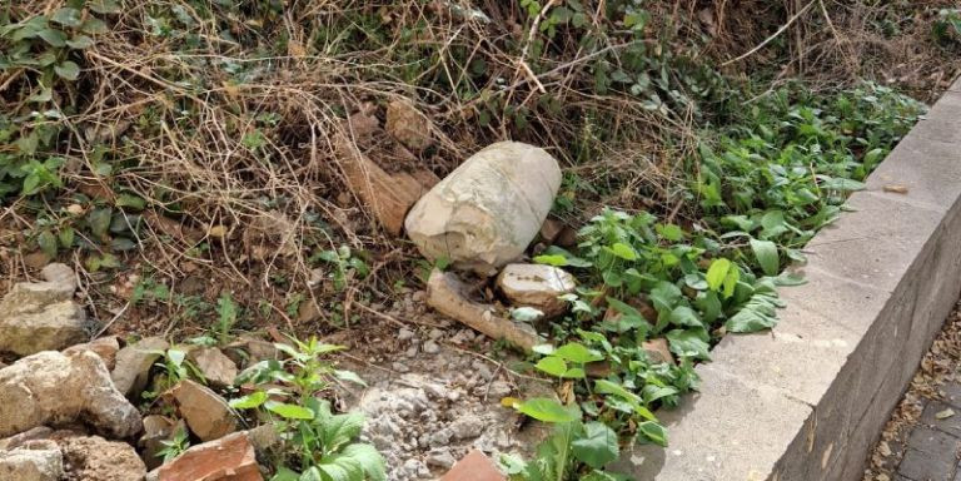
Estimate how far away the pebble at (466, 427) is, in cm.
246.1
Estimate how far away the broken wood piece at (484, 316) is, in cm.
282.2
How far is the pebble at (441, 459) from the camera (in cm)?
234.6
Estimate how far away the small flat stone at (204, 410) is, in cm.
228.7
